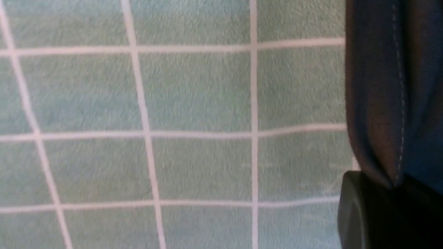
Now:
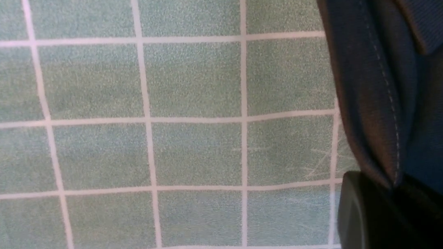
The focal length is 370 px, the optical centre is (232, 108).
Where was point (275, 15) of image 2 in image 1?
[292, 19]
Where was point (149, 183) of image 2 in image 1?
[151, 197]
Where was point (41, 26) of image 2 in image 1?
[20, 34]
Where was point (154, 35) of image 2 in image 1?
[151, 43]
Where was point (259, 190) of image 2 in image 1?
[271, 206]
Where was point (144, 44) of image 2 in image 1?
[139, 54]
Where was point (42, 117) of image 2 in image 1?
[31, 131]
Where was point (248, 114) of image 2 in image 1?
[259, 128]
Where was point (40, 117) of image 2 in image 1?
[29, 131]
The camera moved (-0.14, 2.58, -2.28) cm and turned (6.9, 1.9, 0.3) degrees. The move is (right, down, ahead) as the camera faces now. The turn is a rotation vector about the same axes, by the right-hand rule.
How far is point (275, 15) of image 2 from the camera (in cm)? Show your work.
Match in image 1: (292, 19)
Lens distortion: small
With the camera's turn undone = (292, 19) rotated by (-6.9, -1.9, -0.3) degrees = (278, 65)
Disparity in y = 65 - 15 = 50 px
Pixels from centre = 65 - 108 = -43 px
Depth = (focal length · move down - pixels from centre · move ahead) / disparity = (370 · 2.58 - (-43) · (-2.28)) / 50 = (954.6 - 98.04) / 50 = 856.56 / 50 = 17.1 cm
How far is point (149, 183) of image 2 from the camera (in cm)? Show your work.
Match in image 1: (151, 197)
Lens distortion: small
With the camera's turn undone = (151, 197) rotated by (-6.9, -1.9, -0.3) degrees = (135, 247)
Disparity in y = 247 - 183 = 64 px
Pixels from centre = 247 - 108 = 139 px
Depth = (focal length · move down - pixels from centre · move ahead) / disparity = (370 · 2.58 - 139 · (-2.28)) / 64 = (954.6 - (-316.92)) / 64 = 1271.52 / 64 = 19.9 cm
